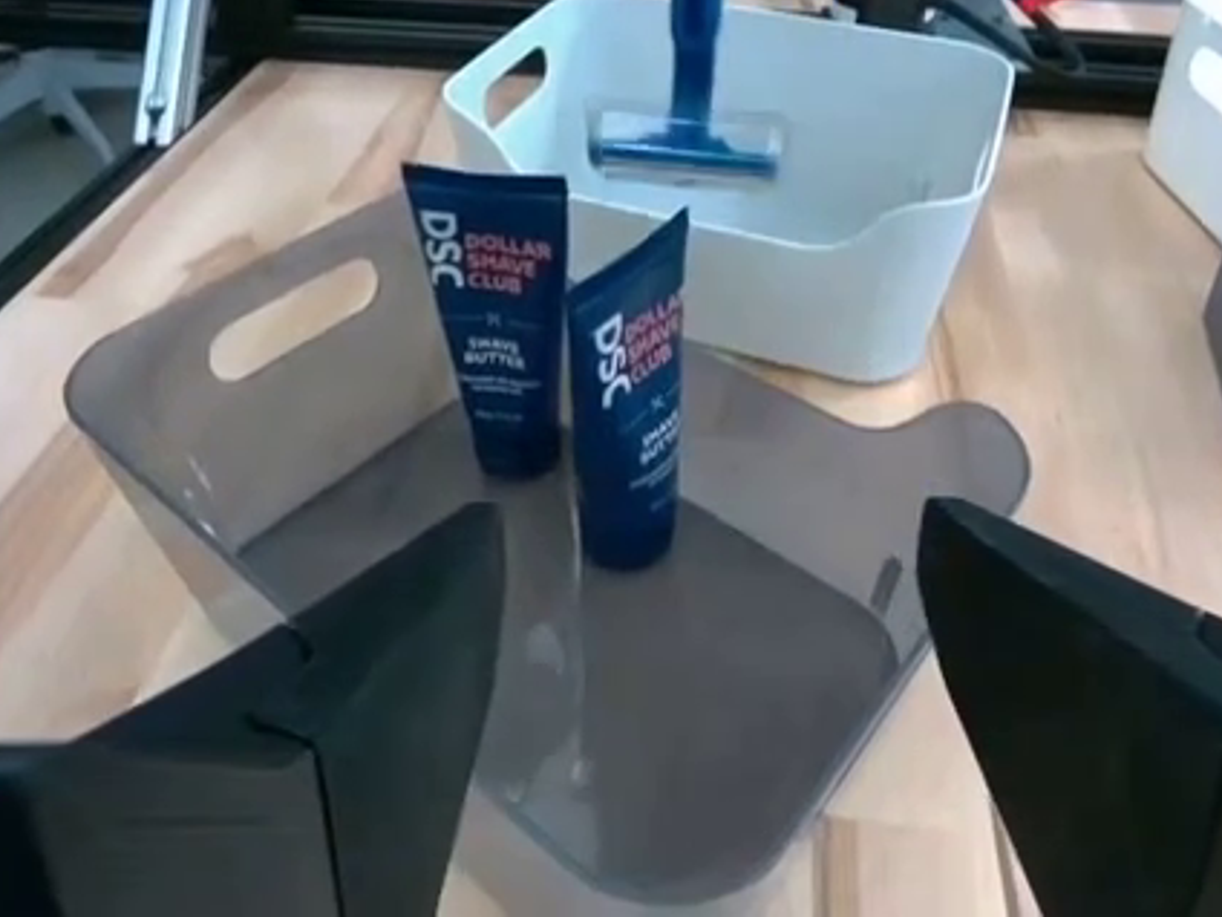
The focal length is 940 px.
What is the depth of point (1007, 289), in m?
0.39
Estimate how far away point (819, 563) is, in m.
0.27
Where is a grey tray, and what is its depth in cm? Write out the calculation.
Position in the image: (701, 673)
Endpoints: (199, 291), (866, 736)
Span in pixels = √((866 - 199)² + (736 - 291)²) = 802 px
Real span ≈ 20.8 cm
Depth = focal length · real span / span in pixels = 940 · 20.8 / 802 = 24.4 cm
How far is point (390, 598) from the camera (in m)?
0.08
